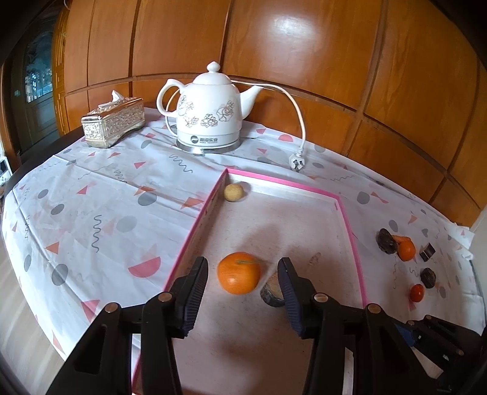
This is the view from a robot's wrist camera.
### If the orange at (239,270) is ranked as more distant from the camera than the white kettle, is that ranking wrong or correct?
Wrong

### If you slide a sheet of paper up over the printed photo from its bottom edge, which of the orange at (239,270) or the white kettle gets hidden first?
The orange

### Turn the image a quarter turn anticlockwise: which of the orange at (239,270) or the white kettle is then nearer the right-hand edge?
The orange

